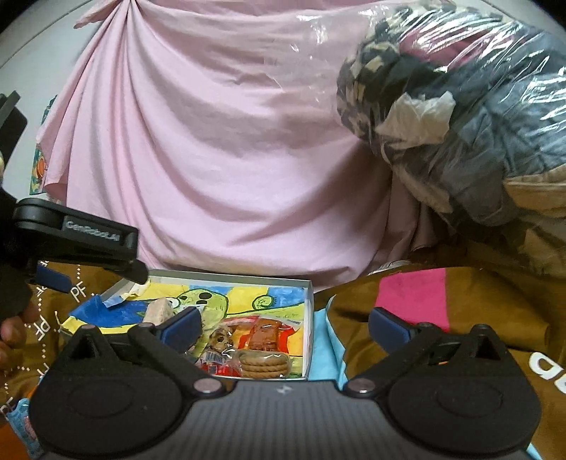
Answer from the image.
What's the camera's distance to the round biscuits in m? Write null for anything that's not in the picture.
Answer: ~0.231 m.
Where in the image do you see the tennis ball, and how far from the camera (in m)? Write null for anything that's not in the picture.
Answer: null
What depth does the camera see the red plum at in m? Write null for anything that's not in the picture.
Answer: null
